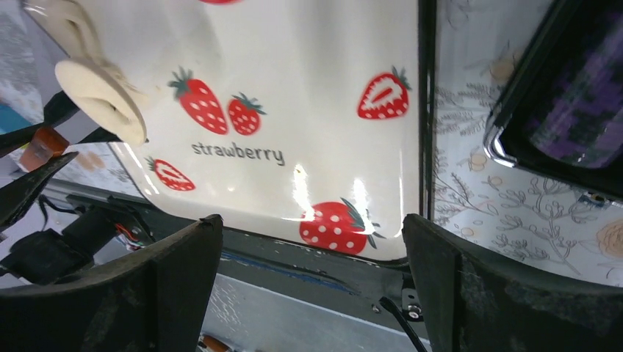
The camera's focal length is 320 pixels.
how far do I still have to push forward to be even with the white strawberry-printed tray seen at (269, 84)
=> 0.123m.
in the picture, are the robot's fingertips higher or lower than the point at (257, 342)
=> Higher.
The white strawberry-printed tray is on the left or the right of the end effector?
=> Left.
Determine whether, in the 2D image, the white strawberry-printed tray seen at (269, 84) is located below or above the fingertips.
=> Above.
